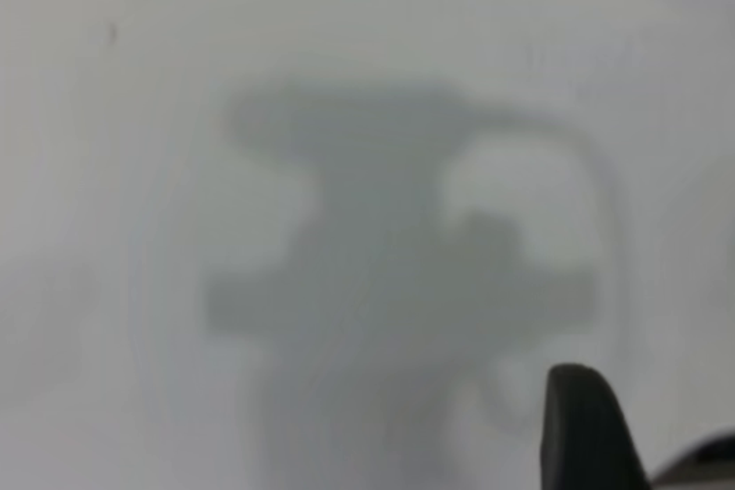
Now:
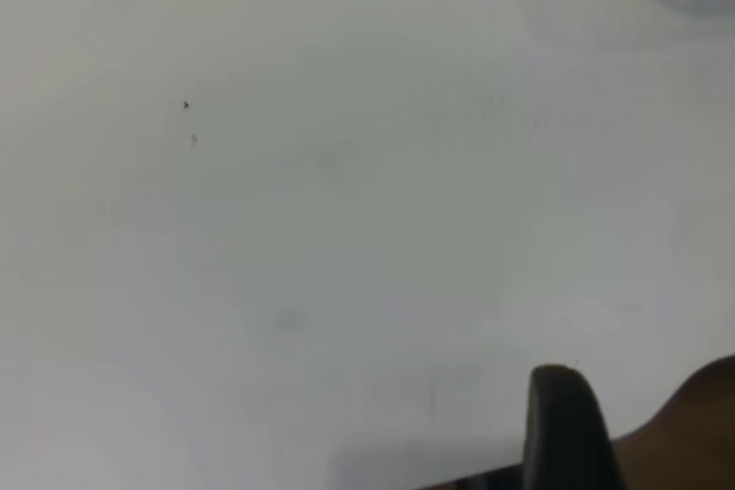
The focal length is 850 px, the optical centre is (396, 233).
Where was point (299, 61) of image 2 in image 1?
out of view
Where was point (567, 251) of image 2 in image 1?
[580, 272]
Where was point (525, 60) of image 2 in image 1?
[582, 6]
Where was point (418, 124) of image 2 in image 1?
[424, 70]
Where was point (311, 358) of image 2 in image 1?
[243, 351]
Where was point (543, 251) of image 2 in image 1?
[552, 267]
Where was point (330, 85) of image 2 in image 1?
out of view
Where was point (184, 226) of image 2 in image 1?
[93, 153]
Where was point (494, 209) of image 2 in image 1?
[502, 203]
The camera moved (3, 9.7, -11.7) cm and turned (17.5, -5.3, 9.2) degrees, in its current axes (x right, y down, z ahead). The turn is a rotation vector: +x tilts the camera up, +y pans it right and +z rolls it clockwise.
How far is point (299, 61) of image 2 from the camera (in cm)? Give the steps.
In image 1: out of view, so can't triangulate
Estimated depth ≈ 48.1 cm
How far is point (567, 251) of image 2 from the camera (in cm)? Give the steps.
In image 1: (580, 272)
Lens distortion: small
Without the rotation = (580, 272) rotated by (-17.5, 5.3, -9.2) degrees = (704, 508)
Parallax in y = 508 - 251 = 257 px
Pixels from centre = 508 - 233 = 275 px
Depth = (focal length · move down - pixels from centre · move ahead) / parallax = (850 · 9.7 - 275 · (-11.7)) / 257 = (8245 - (-3217.5)) / 257 = 11462.5 / 257 = 44.6 cm
